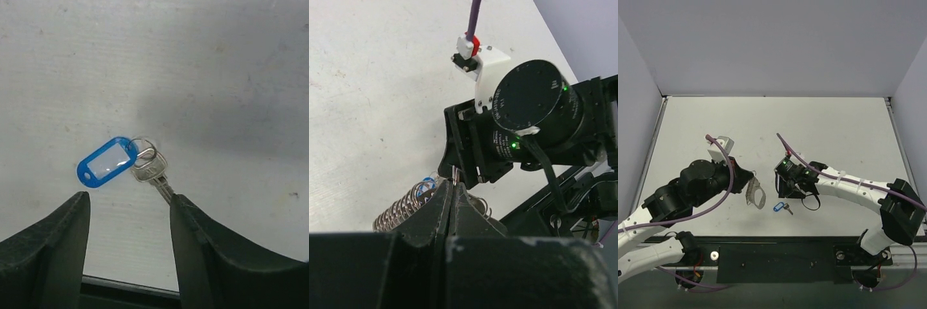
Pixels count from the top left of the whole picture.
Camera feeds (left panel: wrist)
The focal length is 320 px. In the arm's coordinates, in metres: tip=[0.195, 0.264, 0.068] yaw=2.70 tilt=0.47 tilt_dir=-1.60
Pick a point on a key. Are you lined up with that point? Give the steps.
Key: at (152, 169)
Spot straight below the gripper: (151, 145)
Gap right in the picture ≈ 0.001 m
Gap up in the picture ≈ -0.018 m
Picture right, in the arm's axes = (cos(yaw), sin(yaw)) = (cos(2.70), sin(2.70)) = (-0.904, 0.427)
Picture up, in the arm's axes = (-sin(yaw), cos(yaw)) = (-0.427, -0.904)
Move = gap right × picture right + gap up × picture up = 0.001 × (-0.904, 0.427) + (-0.018) × (-0.427, -0.904) = (0.007, 0.017) m
Target = tip + move = (0.195, 0.264) + (0.007, 0.017) = (0.202, 0.281) m
Length of the move = √(0.007² + 0.017²) = 0.018 m
Lined up (within 0.02 m)? 0.018 < 0.02, so yes
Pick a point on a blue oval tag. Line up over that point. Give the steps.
Blue oval tag: at (109, 161)
Spot straight below the gripper: (151, 145)
Gap right in the picture ≈ -0.029 m
Gap up in the picture ≈ -0.015 m
Picture right, in the arm's axes = (cos(yaw), sin(yaw)) = (cos(2.70), sin(2.70)) = (-0.904, 0.427)
Picture up, in the arm's axes = (-sin(yaw), cos(yaw)) = (-0.427, -0.904)
Move = gap right × picture right + gap up × picture up = -0.029 × (-0.904, 0.427) + (-0.015) × (-0.427, -0.904) = (0.033, 0.001) m
Target = tip + move = (0.195, 0.264) + (0.033, 0.001) = (0.228, 0.265) m
Length of the move = √(0.033² + 0.001²) = 0.033 m
Lined up before moving (within 0.02 m)? 0.033 ≥ 0.02, so no
